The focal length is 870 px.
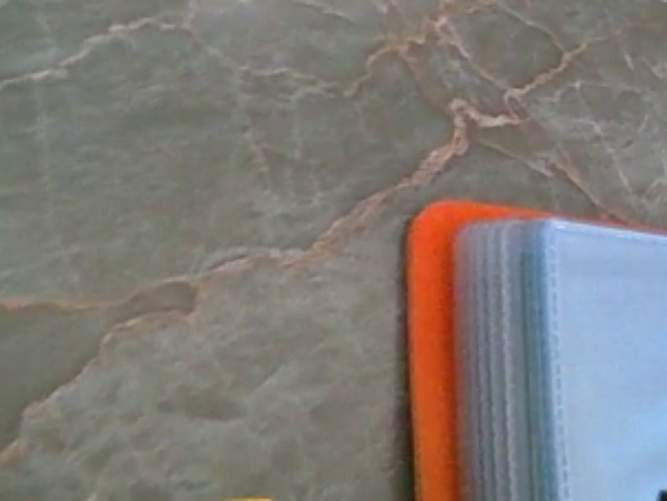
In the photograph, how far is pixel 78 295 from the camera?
110 millimetres

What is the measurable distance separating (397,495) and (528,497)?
0.02 metres

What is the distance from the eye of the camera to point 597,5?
0.16 m

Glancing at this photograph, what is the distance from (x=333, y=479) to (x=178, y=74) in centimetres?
5.9

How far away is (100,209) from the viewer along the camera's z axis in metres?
0.11

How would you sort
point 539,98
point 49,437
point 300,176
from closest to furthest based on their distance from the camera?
point 49,437, point 300,176, point 539,98

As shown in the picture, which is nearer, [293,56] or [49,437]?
[49,437]

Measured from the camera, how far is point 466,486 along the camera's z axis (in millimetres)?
126

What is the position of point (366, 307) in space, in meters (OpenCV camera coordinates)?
(0.005, 0.008, 0.128)

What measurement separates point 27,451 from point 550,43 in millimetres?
109

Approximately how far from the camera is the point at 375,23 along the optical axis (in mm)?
138

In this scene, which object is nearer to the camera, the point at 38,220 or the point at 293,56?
the point at 38,220

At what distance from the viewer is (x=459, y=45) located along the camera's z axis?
0.478 ft

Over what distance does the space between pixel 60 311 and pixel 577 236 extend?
0.236 feet

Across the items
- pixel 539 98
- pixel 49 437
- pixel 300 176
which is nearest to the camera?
pixel 49 437

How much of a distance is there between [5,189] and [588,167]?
9.7 centimetres

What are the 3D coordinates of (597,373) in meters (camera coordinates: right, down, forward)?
(0.039, 0.018, 0.125)

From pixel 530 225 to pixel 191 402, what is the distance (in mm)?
54

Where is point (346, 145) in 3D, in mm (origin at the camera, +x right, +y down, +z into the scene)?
(2, -16, 132)

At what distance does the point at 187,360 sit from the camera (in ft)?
0.38

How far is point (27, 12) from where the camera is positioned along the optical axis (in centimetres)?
11.4

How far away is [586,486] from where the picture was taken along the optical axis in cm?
12.0

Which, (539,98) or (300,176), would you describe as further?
(539,98)
